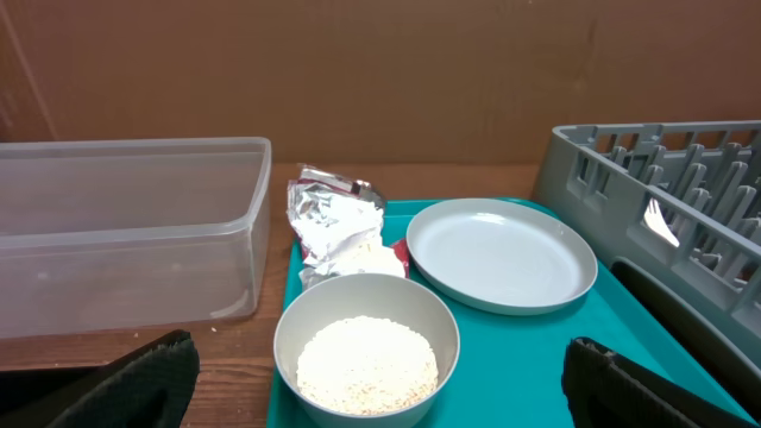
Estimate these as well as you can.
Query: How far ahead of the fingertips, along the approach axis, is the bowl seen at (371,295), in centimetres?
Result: Roughly 17.4 centimetres.
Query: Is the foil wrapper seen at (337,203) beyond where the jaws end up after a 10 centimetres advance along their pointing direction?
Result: yes
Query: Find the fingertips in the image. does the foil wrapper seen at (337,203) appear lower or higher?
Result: In the image, the foil wrapper seen at (337,203) appears higher than the fingertips.
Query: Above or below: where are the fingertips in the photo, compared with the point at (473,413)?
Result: The fingertips appear above the point at (473,413) in the photo.
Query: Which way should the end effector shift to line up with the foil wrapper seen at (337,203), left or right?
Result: Looks like left.
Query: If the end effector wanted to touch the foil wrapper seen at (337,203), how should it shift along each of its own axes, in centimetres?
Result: Move the gripper 4.6 centimetres to the left, 8.9 centimetres down and 28.4 centimetres forward.
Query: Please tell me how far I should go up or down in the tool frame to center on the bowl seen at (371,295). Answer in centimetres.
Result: The TCP, moving up or down in the gripper's own frame to center on the bowl seen at (371,295), needs to go 11.7 centimetres down.
